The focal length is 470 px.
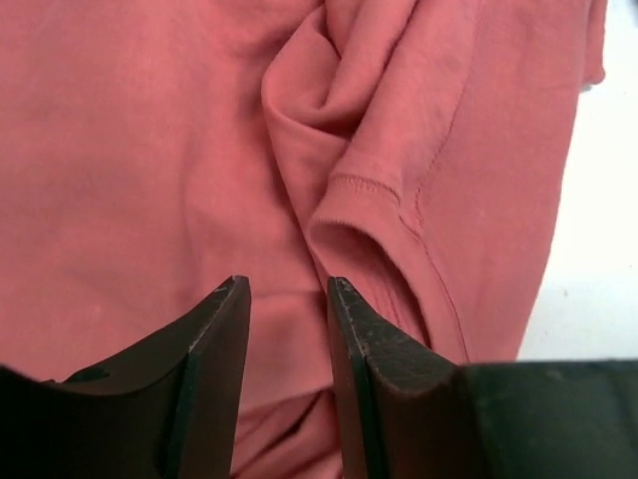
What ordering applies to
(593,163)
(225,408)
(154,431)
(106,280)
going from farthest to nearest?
(593,163)
(106,280)
(225,408)
(154,431)

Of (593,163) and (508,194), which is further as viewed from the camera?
(593,163)

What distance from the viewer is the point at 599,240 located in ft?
0.926

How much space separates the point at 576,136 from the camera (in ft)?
0.916

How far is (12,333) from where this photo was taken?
143 millimetres

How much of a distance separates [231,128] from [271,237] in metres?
0.051

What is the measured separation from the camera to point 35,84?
15.5cm

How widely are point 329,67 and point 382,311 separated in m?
0.097

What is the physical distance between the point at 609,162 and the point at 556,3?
0.117m

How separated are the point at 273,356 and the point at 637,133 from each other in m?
0.272

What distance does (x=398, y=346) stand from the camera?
89 millimetres

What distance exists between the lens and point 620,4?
11.53 inches

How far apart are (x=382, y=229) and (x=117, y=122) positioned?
9.3 cm

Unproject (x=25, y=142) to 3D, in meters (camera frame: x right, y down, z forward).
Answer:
(-0.097, -0.032, 0.153)

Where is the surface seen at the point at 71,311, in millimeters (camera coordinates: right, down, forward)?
(-76, 22, 142)

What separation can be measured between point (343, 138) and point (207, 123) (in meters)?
0.052

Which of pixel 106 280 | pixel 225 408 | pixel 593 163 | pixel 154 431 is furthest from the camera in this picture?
pixel 593 163

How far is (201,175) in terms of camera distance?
0.561 ft

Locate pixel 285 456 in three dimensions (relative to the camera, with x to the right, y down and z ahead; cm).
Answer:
(-1.2, 7.6, 16.7)

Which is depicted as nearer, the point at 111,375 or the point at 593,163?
the point at 111,375

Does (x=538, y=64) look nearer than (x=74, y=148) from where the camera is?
No

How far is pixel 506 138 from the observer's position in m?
0.205

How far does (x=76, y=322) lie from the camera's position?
142 millimetres
